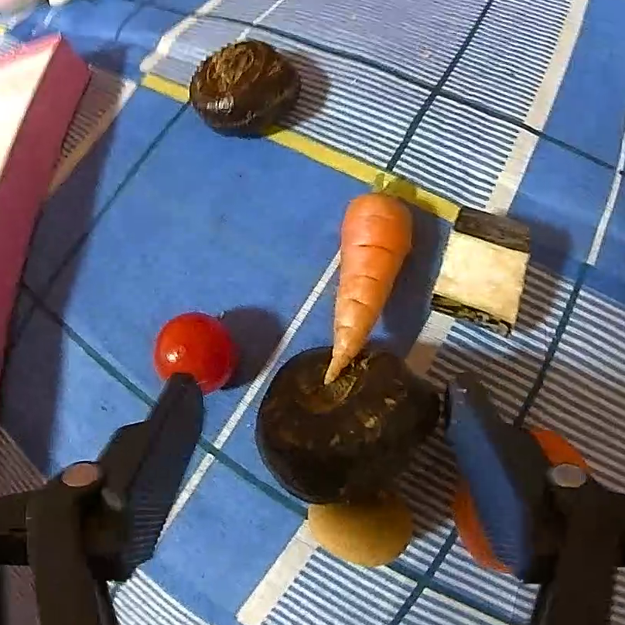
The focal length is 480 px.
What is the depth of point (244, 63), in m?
0.17
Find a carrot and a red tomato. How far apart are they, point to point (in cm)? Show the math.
Carrot: at (373, 227), depth ≈ 14.3 cm
Red tomato: at (197, 346), depth ≈ 13.3 cm
Offset across the image ≈ 6.2 cm
Depth offset = 14.3 - 13.3 = 1.0 cm
Total distance = √(offset across the image² + depth offset²) = √(6.2² + 1.0²) = 6.3 cm
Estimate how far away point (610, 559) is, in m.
0.05
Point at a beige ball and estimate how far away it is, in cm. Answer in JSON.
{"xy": [369, 535], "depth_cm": 10.5}
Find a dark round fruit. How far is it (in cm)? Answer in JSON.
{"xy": [244, 84], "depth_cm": 17.0}
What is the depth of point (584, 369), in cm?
13.1
